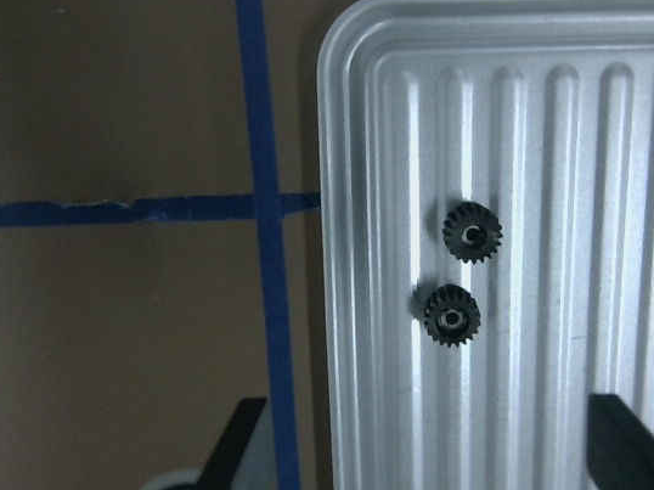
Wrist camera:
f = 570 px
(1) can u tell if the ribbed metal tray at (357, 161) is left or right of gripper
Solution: Left, judging by the image.
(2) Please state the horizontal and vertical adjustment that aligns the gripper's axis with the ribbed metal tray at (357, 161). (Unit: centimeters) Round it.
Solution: You'd move 2 centimeters to the left and 7 centimeters up.
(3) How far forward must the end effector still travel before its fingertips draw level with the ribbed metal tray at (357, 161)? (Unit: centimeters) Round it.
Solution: Roughly 6 centimeters.
